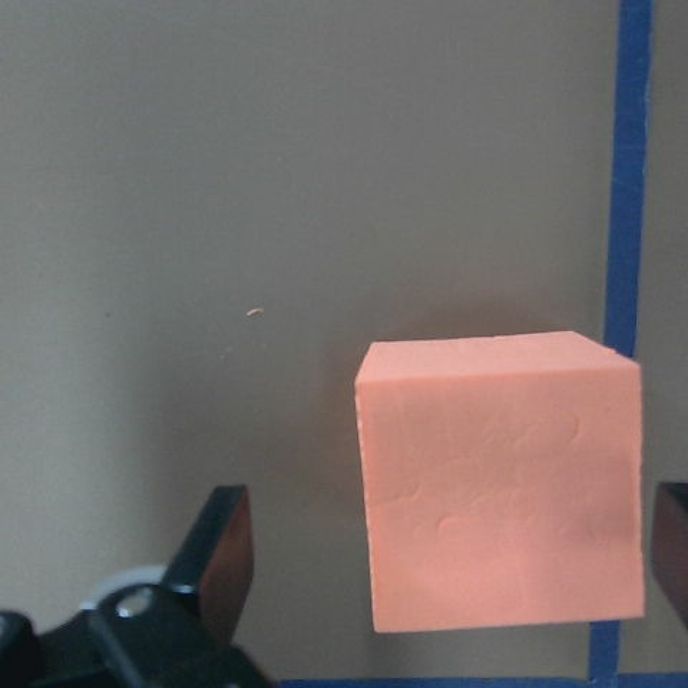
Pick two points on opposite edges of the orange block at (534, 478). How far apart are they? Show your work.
Actual span ~ 6.1 cm
Endpoints: (365, 488), (640, 472)
Span in pixels = sqrt((640 - 365)**2 + (488 - 472)**2) = 275 px
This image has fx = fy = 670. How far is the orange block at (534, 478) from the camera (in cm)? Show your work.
Distance from the camera = focal length * actual span / span in pixels = 670 * 6.1 / 275 = 14.9 cm
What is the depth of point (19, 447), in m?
0.209
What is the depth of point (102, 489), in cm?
21.1
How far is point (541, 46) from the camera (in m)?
0.193
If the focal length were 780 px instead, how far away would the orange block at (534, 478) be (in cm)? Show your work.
Distance from the camera = focal length * actual span / span in pixels = 780 * 6.1 / 275 = 17.3 cm
